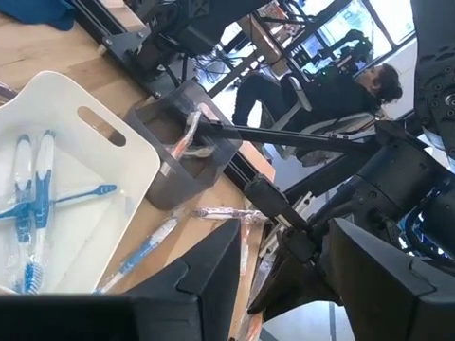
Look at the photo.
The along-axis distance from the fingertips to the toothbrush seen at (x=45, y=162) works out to 19 cm.
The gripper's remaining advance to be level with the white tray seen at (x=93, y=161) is 24 cm.
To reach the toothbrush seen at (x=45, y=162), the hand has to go left.
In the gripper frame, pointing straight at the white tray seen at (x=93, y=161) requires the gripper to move down.
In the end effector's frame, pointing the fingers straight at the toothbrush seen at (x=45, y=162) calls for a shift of 23 cm to the left and 4 cm down.
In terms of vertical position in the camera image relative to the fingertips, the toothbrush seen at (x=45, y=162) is further up.
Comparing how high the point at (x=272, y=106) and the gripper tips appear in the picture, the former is higher.
